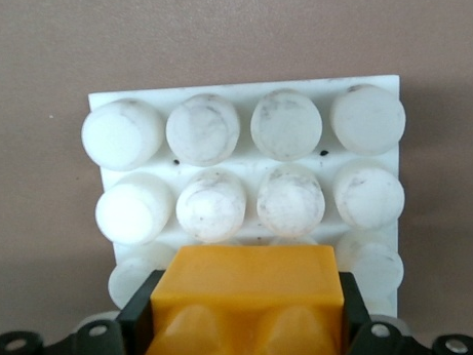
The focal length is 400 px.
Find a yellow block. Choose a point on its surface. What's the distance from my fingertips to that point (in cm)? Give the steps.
Where the fingertips would meet: at (252, 289), depth ≈ 16.4 cm
Yellow block: at (243, 313), depth ≈ 12.1 cm
Forward = object depth − fingertip depth = 12.1 − 16.4 = -4.3 cm
Right of the fingertips ≈ 0.0 cm
Down from the fingertips ≈ -0.9 cm
Distance = √(forward² + right² + down²) = √((-4.3)² + 0.0² + (-0.9)²) = 4.4 cm
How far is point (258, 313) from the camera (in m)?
0.121
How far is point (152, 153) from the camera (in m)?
0.155
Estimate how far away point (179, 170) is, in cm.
16.2
